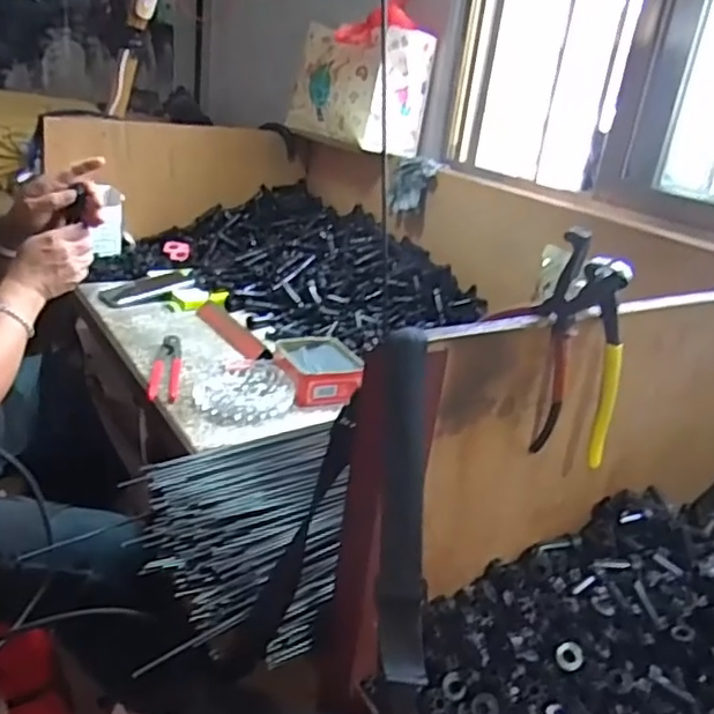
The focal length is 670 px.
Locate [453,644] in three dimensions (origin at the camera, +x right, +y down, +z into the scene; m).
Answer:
(0.074, 0.219, 0.515)

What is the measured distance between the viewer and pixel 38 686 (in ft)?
3.356

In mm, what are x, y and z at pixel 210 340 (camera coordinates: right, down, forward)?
(-246, -28, 1136)

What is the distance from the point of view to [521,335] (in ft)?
1.547

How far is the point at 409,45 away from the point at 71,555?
1115 mm

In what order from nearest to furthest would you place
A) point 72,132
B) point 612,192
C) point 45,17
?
point 612,192 → point 72,132 → point 45,17

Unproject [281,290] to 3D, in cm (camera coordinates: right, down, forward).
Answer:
(-14.4, -12.7, 128.6)

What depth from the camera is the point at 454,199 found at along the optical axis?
1296 mm

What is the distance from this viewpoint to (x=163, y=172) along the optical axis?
5.119ft

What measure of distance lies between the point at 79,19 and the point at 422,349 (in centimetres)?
239.3

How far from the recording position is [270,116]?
2458mm

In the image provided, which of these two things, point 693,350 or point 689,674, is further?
point 693,350

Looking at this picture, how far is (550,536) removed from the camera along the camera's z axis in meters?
0.605

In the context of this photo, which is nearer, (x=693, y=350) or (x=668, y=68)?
(x=693, y=350)

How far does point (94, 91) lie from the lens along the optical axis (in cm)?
240.4

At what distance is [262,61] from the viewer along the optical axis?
2381mm

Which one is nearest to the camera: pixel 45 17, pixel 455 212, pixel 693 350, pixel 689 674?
pixel 689 674

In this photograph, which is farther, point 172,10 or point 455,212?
point 172,10

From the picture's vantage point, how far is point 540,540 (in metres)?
0.600

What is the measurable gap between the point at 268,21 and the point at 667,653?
7.557 feet

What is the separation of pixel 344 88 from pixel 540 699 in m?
1.247

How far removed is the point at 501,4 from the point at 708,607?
1292mm

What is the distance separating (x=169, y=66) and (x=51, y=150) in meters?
1.225
